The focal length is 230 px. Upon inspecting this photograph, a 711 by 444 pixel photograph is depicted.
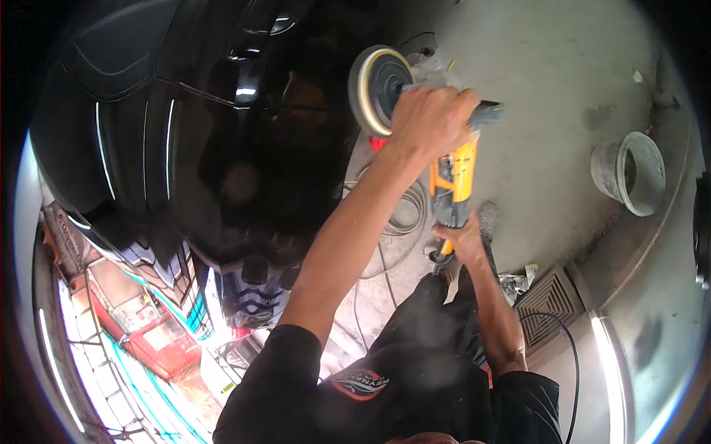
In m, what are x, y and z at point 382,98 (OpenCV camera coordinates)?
(0.021, -0.230, 0.349)

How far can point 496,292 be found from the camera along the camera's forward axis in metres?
0.39

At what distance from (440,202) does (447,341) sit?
34.5 cm

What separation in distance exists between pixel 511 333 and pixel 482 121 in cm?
36.3

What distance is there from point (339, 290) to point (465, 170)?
27.4 cm

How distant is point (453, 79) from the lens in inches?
11.09

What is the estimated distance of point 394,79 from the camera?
357mm

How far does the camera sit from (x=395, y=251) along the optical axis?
144.7cm

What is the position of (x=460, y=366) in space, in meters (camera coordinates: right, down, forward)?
(0.227, 0.346, 0.471)

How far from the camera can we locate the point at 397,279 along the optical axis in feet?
5.06

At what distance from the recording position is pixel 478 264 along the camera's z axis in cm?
41.2

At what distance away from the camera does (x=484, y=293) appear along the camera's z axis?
39.7 cm

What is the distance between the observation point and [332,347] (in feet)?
8.09

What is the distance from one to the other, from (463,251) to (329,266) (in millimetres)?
271

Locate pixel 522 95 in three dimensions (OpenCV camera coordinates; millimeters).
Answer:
(742, -657, 781)

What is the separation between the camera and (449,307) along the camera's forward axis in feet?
2.06

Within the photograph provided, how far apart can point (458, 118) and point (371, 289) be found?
1.57 meters
